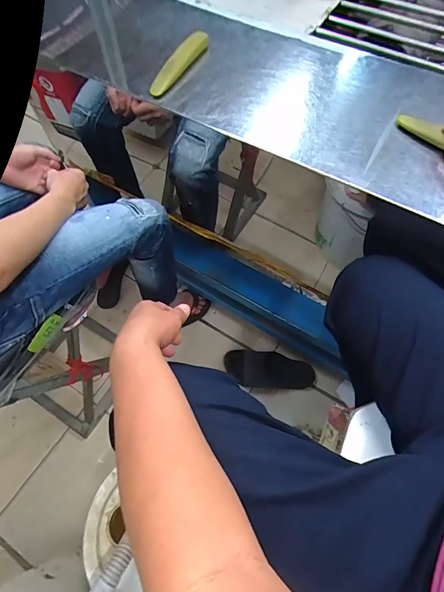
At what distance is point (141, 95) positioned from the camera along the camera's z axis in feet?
2.012

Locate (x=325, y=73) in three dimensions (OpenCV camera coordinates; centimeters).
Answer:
(17.4, -37.2, 61.5)

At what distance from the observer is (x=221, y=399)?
38.7cm

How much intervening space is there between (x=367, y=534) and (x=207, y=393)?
0.194 metres

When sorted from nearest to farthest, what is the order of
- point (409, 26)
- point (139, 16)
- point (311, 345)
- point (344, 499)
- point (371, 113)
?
1. point (344, 499)
2. point (371, 113)
3. point (139, 16)
4. point (409, 26)
5. point (311, 345)

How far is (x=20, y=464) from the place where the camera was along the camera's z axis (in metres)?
1.061

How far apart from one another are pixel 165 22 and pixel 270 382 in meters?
0.926

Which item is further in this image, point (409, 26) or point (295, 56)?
point (409, 26)

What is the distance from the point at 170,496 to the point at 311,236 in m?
1.498

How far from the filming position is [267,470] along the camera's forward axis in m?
0.345

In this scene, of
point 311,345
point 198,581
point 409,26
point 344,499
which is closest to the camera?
point 198,581

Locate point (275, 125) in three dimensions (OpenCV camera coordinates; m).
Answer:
(0.082, -0.260, 0.559)

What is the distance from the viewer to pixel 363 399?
0.544 metres

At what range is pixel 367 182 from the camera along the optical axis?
506mm

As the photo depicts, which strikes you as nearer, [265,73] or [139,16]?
[265,73]

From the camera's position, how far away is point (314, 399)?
1.111m

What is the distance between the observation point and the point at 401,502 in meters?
0.353

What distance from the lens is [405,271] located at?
531 mm

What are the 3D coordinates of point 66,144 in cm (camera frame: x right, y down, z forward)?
(-48.8, -47.7, 115.4)

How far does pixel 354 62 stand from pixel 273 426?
0.613m

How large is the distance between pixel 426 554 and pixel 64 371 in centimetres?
72.4

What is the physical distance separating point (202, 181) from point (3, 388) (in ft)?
1.785
